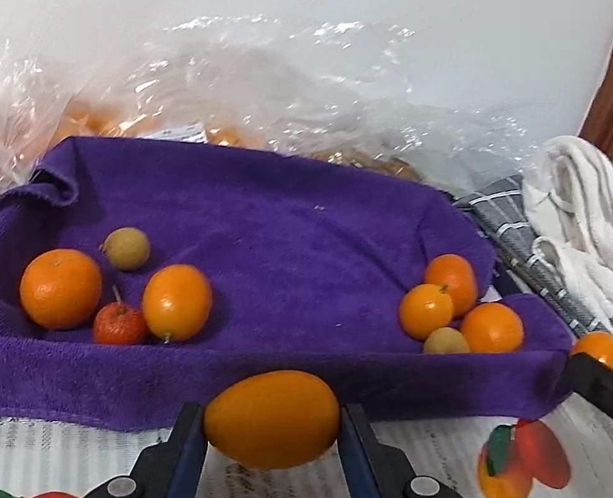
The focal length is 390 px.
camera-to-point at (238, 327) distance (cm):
18.6
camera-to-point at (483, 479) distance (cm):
15.1
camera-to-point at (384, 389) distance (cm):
15.4
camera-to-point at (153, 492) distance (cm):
6.5
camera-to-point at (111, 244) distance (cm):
18.4
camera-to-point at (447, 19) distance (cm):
38.2
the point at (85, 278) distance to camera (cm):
15.1
